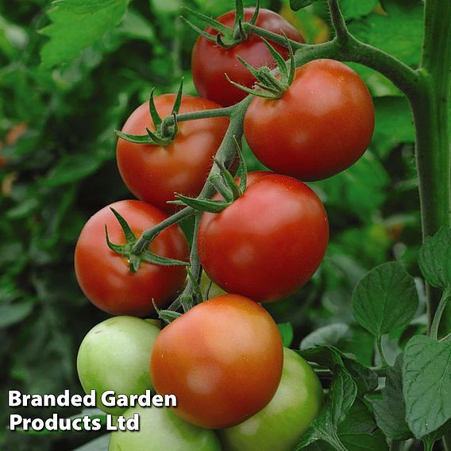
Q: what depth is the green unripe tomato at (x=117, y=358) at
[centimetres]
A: 57.7 centimetres
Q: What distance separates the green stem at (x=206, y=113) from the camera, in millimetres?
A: 581 millimetres
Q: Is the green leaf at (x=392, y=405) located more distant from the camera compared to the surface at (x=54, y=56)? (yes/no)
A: no
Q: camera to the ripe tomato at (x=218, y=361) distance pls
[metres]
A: 0.535 metres
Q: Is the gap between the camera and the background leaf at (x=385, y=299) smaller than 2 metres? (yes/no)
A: yes
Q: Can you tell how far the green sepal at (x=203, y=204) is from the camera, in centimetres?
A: 54.5 centimetres
